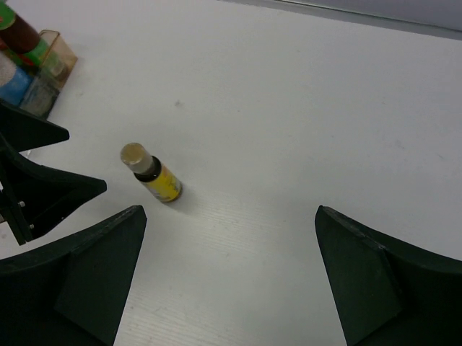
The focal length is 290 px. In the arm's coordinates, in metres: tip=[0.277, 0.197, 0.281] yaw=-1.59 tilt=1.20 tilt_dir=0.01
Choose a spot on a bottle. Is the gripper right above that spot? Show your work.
Bottle: pixel (151, 173)
Going straight down, the gripper lands at: (246, 252)
Offset right in the picture ≈ -0.109 m
Offset up in the picture ≈ 0.085 m
Picture right, in the arm's axes = (cos(yaw), sin(yaw)) = (cos(-1.59), sin(-1.59)) = (-0.019, -1.000)
Picture up, in the arm's axes = (-sin(yaw), cos(yaw)) = (1.000, -0.019)
Move = offset right * picture right + offset up * picture up = -0.109 * (-0.019, -1.000) + 0.085 * (1.000, -0.019) = (0.087, 0.107) m
New position = tip + move = (0.277, 0.197) + (0.087, 0.107) = (0.364, 0.304) m
Length of the move = sqrt(0.087^2 + 0.107^2) = 0.138 m
Lined up (within 0.02 m)? 0.138 >= 0.02, so no
